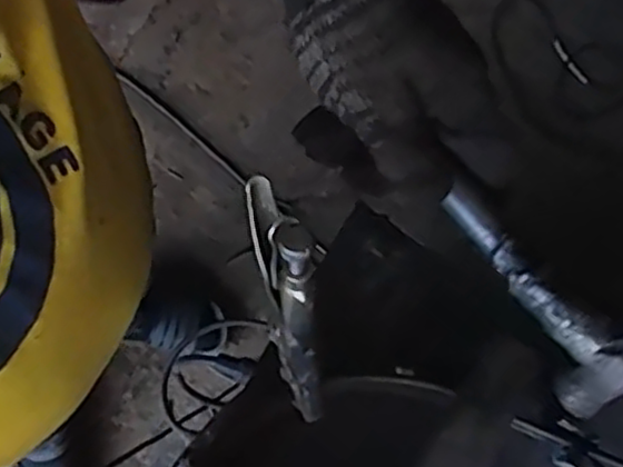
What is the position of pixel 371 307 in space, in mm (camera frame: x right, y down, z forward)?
(36, 44, 459)

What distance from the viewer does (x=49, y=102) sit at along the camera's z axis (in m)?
0.28

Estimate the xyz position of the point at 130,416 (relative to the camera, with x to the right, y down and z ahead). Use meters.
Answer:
(-0.287, 0.291, 1.205)

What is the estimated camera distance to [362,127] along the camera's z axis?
13.66 inches

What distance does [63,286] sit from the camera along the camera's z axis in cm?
30.1

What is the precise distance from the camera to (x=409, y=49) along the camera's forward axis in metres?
0.34

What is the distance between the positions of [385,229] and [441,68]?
5.97 inches

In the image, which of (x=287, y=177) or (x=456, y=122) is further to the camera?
(x=287, y=177)

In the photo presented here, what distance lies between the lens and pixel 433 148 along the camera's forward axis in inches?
13.82

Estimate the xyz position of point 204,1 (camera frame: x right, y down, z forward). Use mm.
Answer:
(-207, -447, 1464)

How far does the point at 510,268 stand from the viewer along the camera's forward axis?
34.9 centimetres

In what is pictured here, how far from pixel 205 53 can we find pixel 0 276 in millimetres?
1237

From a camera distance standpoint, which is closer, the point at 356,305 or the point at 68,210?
the point at 68,210

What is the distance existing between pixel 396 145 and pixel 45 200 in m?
0.15

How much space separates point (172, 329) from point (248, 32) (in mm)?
598

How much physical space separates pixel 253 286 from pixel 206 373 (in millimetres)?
194

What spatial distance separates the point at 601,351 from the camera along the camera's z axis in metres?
0.33

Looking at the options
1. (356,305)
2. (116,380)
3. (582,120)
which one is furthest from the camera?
(582,120)

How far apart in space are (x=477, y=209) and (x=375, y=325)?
124 mm

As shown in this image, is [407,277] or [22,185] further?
[407,277]

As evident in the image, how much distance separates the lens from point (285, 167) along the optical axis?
4.531ft

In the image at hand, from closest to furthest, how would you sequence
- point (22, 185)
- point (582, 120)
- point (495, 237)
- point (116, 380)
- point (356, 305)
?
point (22, 185), point (495, 237), point (356, 305), point (116, 380), point (582, 120)

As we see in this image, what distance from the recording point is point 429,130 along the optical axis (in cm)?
35.0
